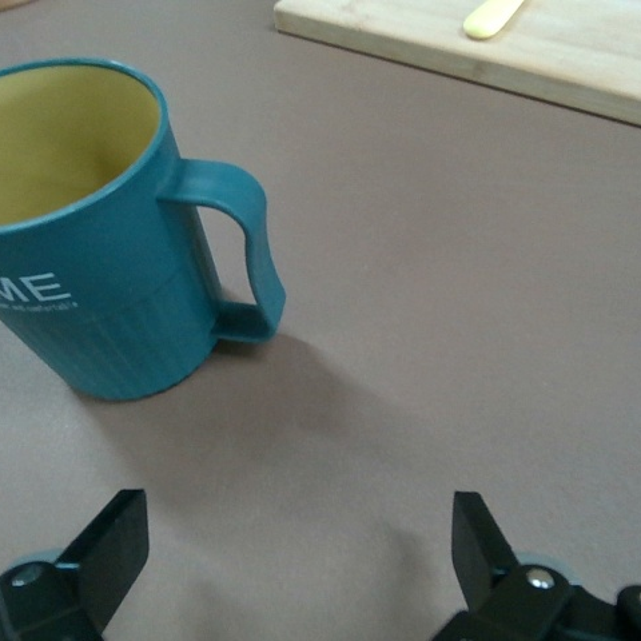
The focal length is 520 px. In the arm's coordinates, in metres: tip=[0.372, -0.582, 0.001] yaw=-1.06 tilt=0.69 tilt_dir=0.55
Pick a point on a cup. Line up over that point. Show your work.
Cup: pixel (51, 190)
Going straight down, the gripper lands at: (303, 531)
Error right in the image ≈ -0.095 m
Error up in the image ≈ 0.116 m
Image right, in the arm's axes = (cos(yaw), sin(yaw)) = (cos(-1.06), sin(-1.06)) = (0.489, -0.872)
Image up, in the arm's axes = (-sin(yaw), cos(yaw)) = (0.872, 0.489)
Move = error right * image right + error up * image up = -0.095 * (0.489, -0.872) + 0.116 * (0.872, 0.489) = (0.055, 0.140) m
Goal = tip + move = (0.372, -0.582) + (0.055, 0.140) = (0.427, -0.442) m
Length of the move = sqrt(0.055^2 + 0.140^2) = 0.150 m
Lined up before the move (within 0.02 m)? 0.150 >= 0.02, so no
